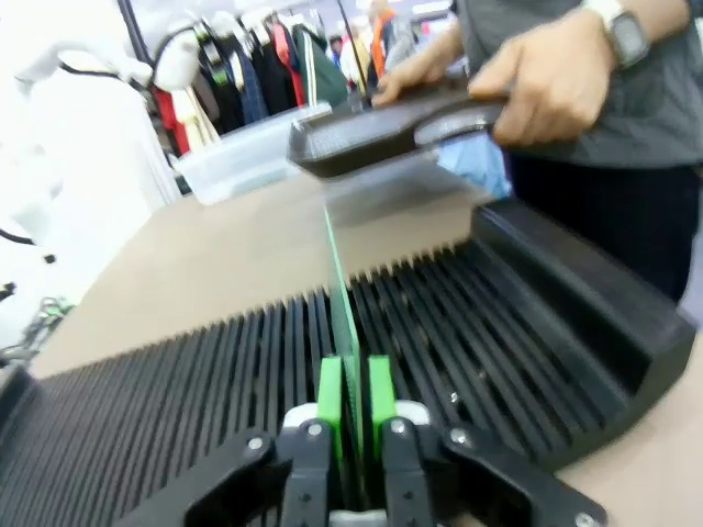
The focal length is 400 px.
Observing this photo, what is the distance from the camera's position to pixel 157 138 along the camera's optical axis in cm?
209.5

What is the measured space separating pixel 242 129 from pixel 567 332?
1.920 meters

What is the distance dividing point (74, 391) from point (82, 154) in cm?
190.4

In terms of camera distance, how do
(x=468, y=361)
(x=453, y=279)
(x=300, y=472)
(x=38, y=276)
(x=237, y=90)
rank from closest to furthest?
(x=300, y=472) < (x=468, y=361) < (x=453, y=279) < (x=38, y=276) < (x=237, y=90)

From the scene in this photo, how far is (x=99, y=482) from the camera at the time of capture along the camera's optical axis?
0.514ft

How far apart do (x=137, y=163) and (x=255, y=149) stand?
1.421 meters

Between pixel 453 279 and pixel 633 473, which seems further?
pixel 453 279

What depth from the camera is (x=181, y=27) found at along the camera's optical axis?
0.674 meters

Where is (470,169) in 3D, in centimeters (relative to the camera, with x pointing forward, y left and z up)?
(191.1, -60.2, 52.3)

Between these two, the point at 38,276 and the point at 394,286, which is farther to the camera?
the point at 38,276

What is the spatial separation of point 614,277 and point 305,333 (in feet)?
0.587

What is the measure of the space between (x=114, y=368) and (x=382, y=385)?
0.763ft

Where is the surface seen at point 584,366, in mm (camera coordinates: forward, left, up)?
(150, -102, -41)

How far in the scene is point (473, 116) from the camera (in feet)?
0.940

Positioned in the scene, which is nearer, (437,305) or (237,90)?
(437,305)

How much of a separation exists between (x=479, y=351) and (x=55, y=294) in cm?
99.5

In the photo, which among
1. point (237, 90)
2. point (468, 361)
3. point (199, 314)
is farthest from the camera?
point (237, 90)

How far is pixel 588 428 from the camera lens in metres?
0.125

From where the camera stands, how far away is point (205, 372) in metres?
0.226

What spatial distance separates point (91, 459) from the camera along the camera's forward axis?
175 mm

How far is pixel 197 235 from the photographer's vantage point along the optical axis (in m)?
0.590

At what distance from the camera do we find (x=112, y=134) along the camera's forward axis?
1.611 metres

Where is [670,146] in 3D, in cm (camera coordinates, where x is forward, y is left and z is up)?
(27.7, -30.4, 12.0)
